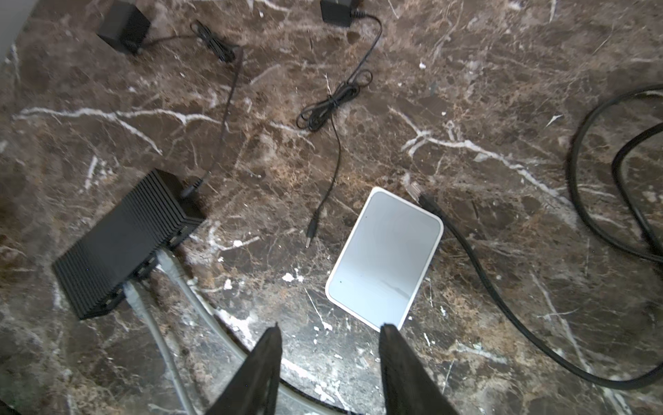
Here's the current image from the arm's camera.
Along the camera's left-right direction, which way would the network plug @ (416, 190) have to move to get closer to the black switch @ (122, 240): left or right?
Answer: left
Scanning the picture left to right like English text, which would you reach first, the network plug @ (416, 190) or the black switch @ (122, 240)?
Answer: the black switch
